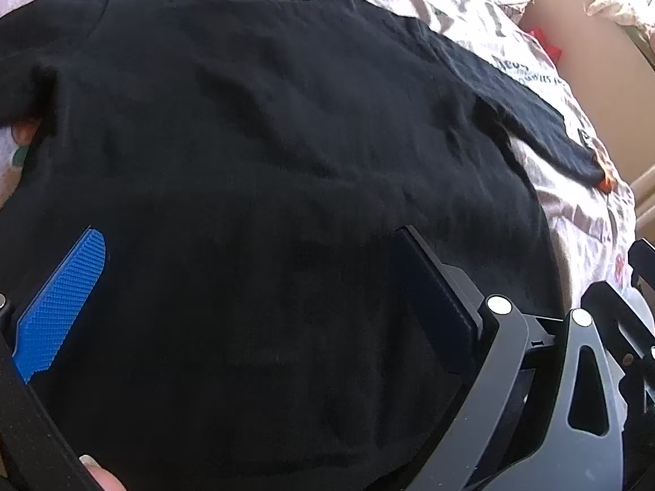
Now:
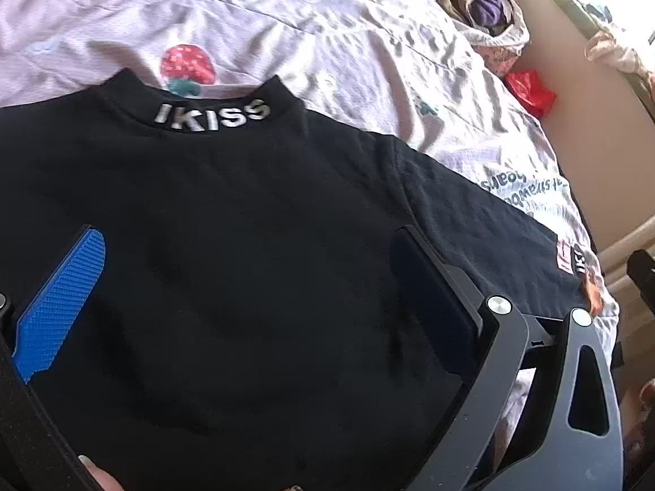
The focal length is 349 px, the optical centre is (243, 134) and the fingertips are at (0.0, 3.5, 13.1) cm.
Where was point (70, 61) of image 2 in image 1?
out of view
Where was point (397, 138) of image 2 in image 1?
[421, 20]
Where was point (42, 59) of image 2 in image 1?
out of view
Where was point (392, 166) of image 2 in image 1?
[420, 33]
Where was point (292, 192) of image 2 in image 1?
[352, 34]
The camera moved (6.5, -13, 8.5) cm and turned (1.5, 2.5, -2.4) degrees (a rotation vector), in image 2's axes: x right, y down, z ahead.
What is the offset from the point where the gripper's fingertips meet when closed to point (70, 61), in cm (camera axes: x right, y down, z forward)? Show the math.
Same point in image 1: out of view, so can't triangulate
Depth by eye ≈ 29.1 cm
Right of the camera ≈ -16.1 cm
Down from the camera ≈ -6.8 cm
From the fingertips = (right, down, depth) − fingertips = (-16.1, -6.8, 29.1) − (0.0, 3.5, 13.1) = (-16.1, -10.3, 16.0) cm
Between the fingers? no
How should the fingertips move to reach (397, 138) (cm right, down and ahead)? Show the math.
Same point in image 1: (421, 20)
Lens distortion: too large to triangulate
Depth by eye ≈ 31.6 cm
Right of the camera ≈ 15.0 cm
Down from the camera ≈ 0.3 cm
From the fingertips = (right, down, depth) − fingertips = (15.0, 0.3, 31.6) − (0.0, 3.5, 13.1) = (15.0, -3.2, 18.5) cm
Between the fingers? no
